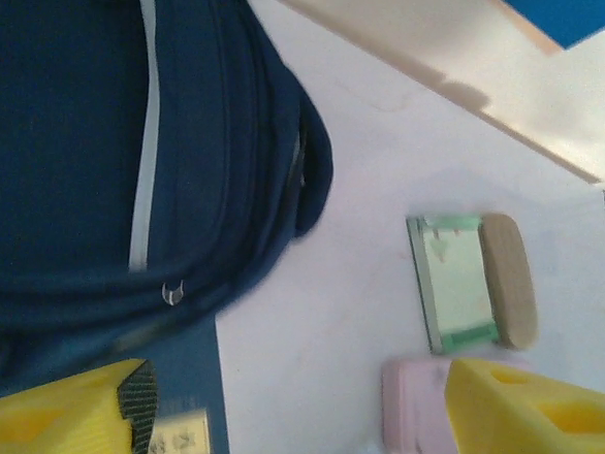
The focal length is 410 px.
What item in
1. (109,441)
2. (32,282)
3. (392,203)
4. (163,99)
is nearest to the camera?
(109,441)

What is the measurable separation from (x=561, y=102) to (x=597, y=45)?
0.099m

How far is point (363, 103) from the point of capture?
0.452 meters

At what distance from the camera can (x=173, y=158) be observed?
0.249 metres

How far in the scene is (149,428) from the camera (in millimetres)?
91

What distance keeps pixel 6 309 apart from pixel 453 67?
505 mm

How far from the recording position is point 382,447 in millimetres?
369

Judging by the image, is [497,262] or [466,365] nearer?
[466,365]

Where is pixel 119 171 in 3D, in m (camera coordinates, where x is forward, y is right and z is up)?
(0.236, -0.108, 0.032)

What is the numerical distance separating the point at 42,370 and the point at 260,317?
6.28 inches

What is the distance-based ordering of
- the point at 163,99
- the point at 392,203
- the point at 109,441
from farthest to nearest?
the point at 392,203 > the point at 163,99 > the point at 109,441

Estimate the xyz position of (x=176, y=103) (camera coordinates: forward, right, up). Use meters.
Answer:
(0.256, -0.080, 0.078)

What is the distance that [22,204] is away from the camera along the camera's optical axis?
0.207m

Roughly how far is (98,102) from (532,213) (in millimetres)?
561

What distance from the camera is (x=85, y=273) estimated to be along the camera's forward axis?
0.215 metres

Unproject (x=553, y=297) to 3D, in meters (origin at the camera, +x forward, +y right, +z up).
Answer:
(0.557, 0.344, -0.097)

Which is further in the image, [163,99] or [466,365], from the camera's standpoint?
[163,99]

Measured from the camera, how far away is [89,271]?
21.6 cm

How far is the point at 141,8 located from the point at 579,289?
652mm

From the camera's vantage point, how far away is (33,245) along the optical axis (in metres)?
0.206

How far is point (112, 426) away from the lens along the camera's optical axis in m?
0.074

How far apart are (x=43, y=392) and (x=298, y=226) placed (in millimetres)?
242
